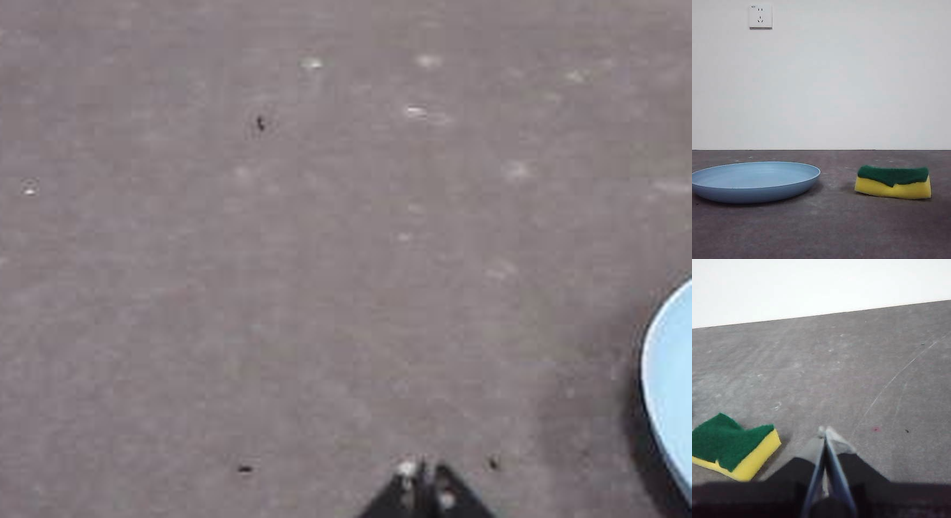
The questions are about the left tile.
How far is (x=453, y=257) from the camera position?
16.02 inches

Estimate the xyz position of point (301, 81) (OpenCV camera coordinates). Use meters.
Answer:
(-0.023, -0.094, 0.559)

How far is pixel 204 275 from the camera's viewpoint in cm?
39.5

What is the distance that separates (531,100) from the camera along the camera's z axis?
0.542 m

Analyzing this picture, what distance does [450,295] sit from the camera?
38.3 centimetres

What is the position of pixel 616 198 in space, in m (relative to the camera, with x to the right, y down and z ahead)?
(0.118, -0.026, 0.449)

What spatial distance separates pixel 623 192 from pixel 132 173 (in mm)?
215

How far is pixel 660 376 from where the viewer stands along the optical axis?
30.8 centimetres

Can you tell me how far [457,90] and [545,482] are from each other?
0.295 metres

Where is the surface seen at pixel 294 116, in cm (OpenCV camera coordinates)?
(-2.5, -7.1, 52.3)

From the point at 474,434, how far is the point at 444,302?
0.239 ft

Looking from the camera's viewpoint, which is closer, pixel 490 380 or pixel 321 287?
pixel 490 380

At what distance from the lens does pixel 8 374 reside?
34.4 cm

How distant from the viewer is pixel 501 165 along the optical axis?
0.475 m

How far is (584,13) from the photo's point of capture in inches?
25.98

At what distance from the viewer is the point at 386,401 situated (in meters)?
0.331

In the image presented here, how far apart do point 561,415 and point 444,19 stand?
38.1 centimetres

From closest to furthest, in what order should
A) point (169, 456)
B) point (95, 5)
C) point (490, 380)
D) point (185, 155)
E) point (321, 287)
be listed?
point (169, 456) < point (490, 380) < point (321, 287) < point (185, 155) < point (95, 5)

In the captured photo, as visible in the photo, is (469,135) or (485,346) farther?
(469,135)

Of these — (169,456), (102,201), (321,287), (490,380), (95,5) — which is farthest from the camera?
(95,5)

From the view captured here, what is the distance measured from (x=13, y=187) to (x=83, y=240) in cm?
5.9

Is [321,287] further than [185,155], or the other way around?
[185,155]

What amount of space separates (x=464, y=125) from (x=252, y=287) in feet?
0.566
